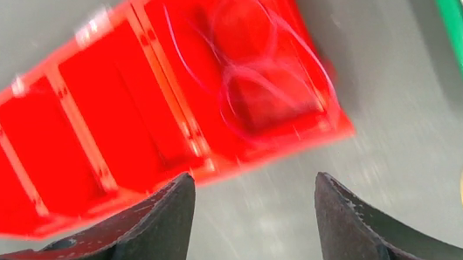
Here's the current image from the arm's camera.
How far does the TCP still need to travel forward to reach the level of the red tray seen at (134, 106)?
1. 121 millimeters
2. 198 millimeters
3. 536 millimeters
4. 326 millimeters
2.
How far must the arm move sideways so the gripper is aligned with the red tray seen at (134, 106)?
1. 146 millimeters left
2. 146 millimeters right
1.
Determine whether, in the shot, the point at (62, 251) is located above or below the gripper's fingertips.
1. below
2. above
1.
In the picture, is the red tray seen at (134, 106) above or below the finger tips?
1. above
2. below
1.
